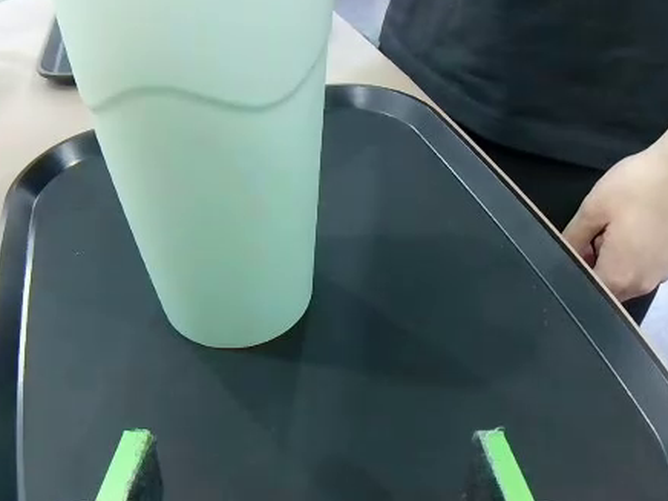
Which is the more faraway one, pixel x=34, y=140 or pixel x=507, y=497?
Pixel x=34, y=140.
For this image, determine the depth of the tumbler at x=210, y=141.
5.9 in.
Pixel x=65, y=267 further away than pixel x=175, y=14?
Yes.
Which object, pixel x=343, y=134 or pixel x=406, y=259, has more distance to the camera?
Pixel x=343, y=134.
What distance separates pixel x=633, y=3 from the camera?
11.6 in.
